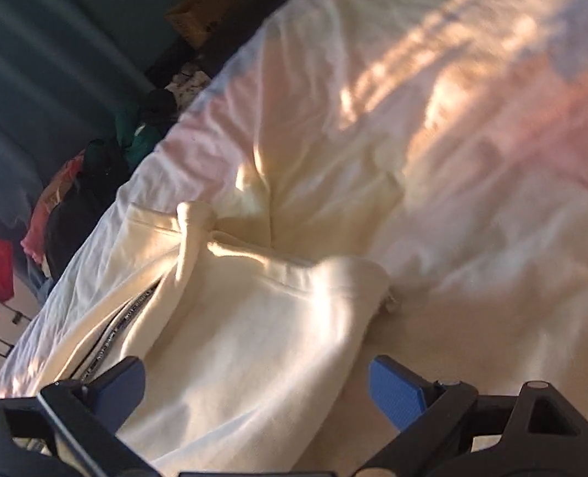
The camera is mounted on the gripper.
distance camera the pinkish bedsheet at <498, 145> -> 27.0 cm.
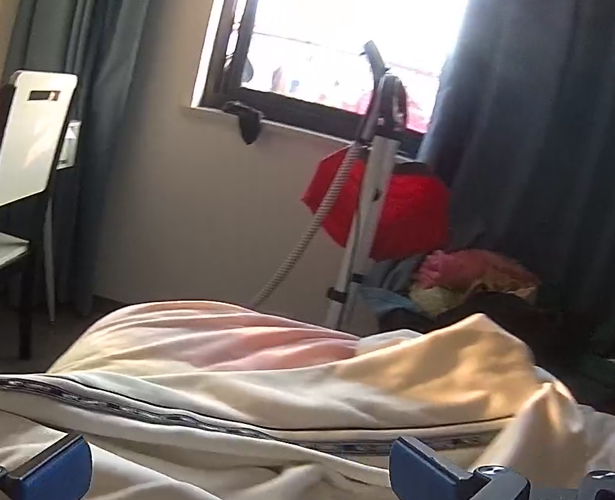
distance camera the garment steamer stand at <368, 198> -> 116.8 cm.
